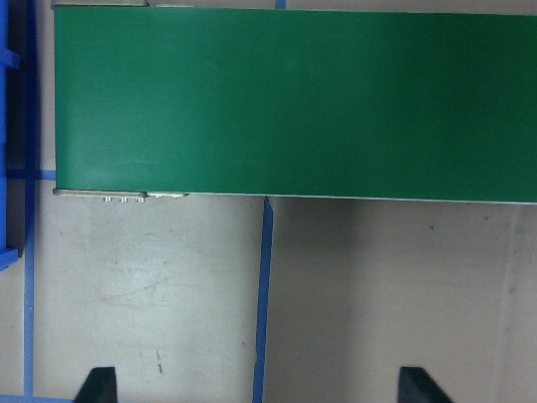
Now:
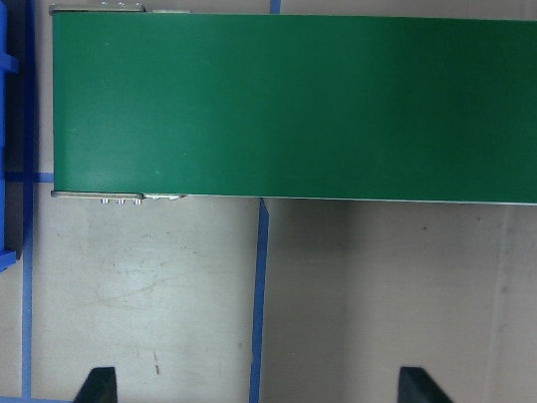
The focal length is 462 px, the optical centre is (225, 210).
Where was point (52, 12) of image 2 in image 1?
[53, 6]
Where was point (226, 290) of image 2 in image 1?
[230, 289]
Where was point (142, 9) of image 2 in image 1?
[146, 3]
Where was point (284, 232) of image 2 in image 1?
[288, 231]
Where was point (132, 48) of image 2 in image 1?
[134, 43]
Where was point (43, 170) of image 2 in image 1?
[45, 167]
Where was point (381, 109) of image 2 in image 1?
[388, 106]
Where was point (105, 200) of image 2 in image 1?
[107, 198]
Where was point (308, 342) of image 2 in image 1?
[312, 342]
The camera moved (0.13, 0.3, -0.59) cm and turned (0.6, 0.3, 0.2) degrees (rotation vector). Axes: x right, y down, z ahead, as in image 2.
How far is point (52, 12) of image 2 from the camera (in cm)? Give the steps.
Same point in image 1: (53, 6)
Lens distortion: small
Corrected for the turn = (53, 6) rotated by (-0.6, -0.3, -0.2) degrees = (50, 12)
Disparity in x = 50 − 52 = -2 px, too small to triangulate
Depth by eye ≈ 38.3 cm
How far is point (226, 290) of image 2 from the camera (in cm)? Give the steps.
Same point in image 1: (230, 289)
Lens distortion: small
Corrected for the turn = (230, 289) rotated by (-0.6, -0.3, -0.2) degrees = (228, 294)
Disparity in y = 294 − 290 = 4 px, too small to triangulate
Depth by eye ≈ 47.3 cm
